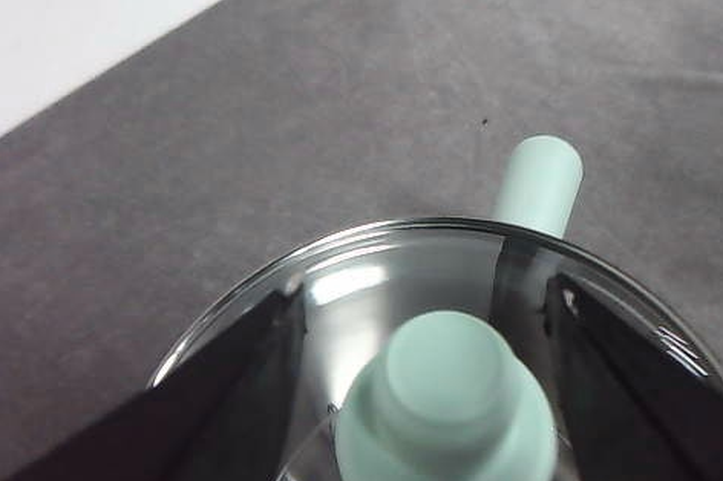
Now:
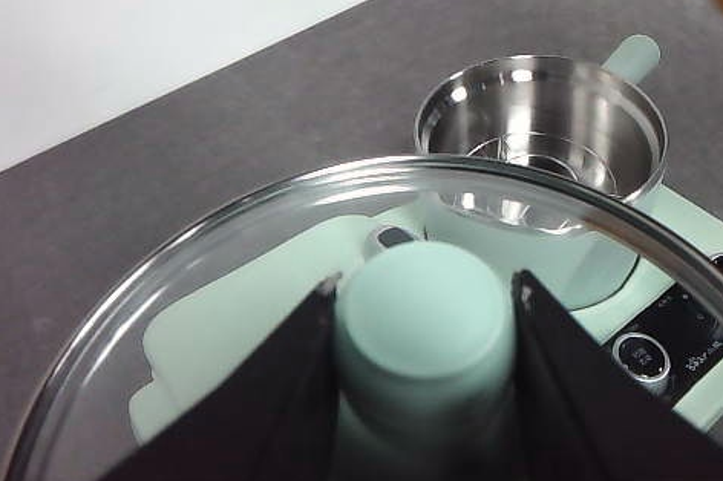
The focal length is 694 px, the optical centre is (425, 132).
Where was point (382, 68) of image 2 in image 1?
[88, 227]
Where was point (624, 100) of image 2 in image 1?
hidden
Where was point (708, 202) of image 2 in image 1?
hidden
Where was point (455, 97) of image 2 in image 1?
hidden
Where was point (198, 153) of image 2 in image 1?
out of view
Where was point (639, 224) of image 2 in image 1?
moved
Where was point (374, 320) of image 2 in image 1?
moved
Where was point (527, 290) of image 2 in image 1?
on the gripper
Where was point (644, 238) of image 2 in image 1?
moved
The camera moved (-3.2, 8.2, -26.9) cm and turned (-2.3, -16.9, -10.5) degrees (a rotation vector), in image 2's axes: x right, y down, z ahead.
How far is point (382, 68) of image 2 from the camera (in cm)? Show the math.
In image 1: (88, 227)
Lens distortion: small
Corrected for the turn = (88, 227) rotated by (2.3, 16.9, 10.5) degrees = (307, 152)
Disparity in y = 152 - 68 = 84 px
Pixels from centre = 152 - 132 = 20 px
Depth = (focal length · move down - pixels from centre · move ahead) / disparity = (694 · 8.2 - 20 · (-26.9)) / 84 = (5690.8 - (-538)) / 84 = 6228.8 / 84 = 74.2 cm
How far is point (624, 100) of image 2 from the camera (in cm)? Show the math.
In image 1: hidden, so can't triangulate
Estimated depth ≈ 45.4 cm
